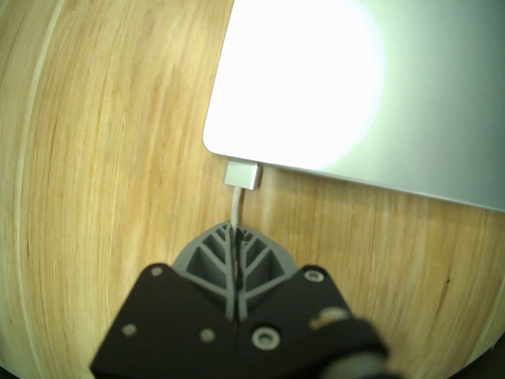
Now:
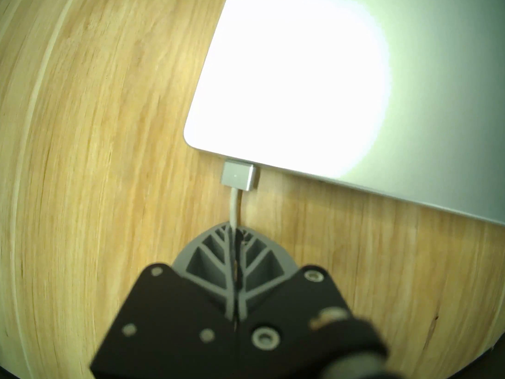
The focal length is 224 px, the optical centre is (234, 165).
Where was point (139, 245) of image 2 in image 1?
[156, 215]
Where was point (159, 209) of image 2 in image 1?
[177, 179]
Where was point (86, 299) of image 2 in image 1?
[99, 275]
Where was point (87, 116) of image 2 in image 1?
[96, 88]
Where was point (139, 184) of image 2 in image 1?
[155, 154]
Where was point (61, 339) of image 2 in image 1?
[71, 319]
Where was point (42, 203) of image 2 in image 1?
[49, 179]
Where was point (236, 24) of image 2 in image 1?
out of view
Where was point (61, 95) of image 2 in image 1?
[67, 67]
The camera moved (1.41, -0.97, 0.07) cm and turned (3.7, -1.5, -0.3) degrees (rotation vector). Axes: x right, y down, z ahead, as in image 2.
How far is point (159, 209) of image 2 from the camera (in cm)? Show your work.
Same point in image 1: (177, 179)
Lens distortion: small
Without the rotation = (177, 179) rotated by (-3.7, 1.5, 0.3) degrees = (183, 193)
Shift in x = 183 − 159 = 24 px
Pixels from centre = 183 − 234 = -51 px
Depth = (focal length × move right − pixels from centre × move ahead) / shift = (224 × 1.41 − (-51) × 0.07) / 24 = (315.84 − (-3.57)) / 24 = 319.41 / 24 = 13.3 cm
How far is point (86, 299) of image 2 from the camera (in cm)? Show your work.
Same point in image 1: (99, 275)
Lens distortion: too large to triangulate
Depth by eye ≈ 13.3 cm
